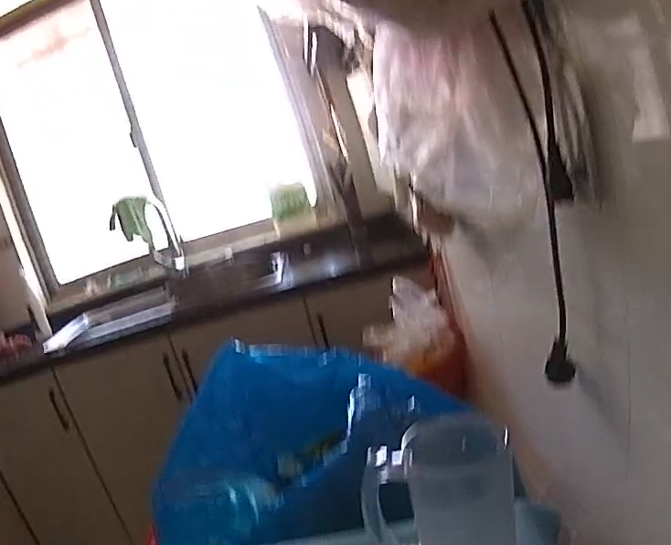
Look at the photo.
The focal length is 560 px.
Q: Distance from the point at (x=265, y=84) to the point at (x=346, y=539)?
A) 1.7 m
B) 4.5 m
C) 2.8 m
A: A
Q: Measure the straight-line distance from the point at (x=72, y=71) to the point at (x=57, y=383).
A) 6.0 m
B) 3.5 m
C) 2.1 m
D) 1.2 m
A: D
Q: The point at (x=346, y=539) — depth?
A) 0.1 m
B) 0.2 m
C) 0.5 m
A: C
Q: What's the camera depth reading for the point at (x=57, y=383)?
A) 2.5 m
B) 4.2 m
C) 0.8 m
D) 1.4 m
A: D
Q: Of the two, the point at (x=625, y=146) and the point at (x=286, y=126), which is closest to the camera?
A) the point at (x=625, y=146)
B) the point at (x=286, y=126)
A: A
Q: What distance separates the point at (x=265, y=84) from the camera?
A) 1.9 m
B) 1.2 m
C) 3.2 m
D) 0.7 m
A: A
